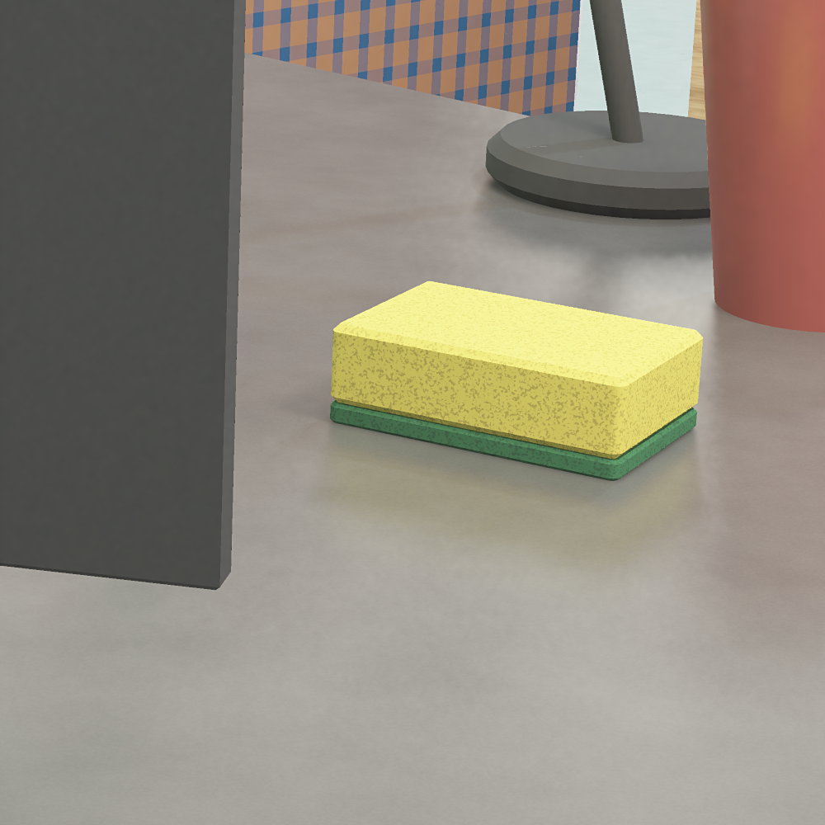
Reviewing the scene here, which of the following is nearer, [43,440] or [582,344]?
[43,440]

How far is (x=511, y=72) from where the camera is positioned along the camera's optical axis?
2.359 metres

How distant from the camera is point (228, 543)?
0.512 m

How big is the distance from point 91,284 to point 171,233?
17 millimetres

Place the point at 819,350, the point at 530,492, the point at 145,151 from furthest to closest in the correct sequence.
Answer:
1. the point at 819,350
2. the point at 530,492
3. the point at 145,151

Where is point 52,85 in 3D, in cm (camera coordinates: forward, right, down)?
(48.6, -6.1, -5.5)

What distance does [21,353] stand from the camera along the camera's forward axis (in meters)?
0.502

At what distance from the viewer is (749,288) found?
93.9 cm

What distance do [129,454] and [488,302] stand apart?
35.0 cm

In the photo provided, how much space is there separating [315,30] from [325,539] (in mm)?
1468

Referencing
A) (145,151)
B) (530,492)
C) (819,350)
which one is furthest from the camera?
(819,350)

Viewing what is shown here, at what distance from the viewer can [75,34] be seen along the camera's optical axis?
1.584 feet

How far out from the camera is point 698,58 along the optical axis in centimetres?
205.5

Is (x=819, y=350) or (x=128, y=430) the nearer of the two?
(x=128, y=430)

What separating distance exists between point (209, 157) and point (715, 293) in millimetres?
494

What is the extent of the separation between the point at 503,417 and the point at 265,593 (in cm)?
12.3

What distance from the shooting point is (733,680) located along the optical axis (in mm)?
661

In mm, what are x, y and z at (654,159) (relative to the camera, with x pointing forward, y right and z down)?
(1079, 91, -95)

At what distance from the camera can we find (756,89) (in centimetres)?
91.0

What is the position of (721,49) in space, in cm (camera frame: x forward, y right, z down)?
(91.9, 9.8, -11.6)

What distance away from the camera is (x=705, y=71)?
0.935m

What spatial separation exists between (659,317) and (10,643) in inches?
13.38
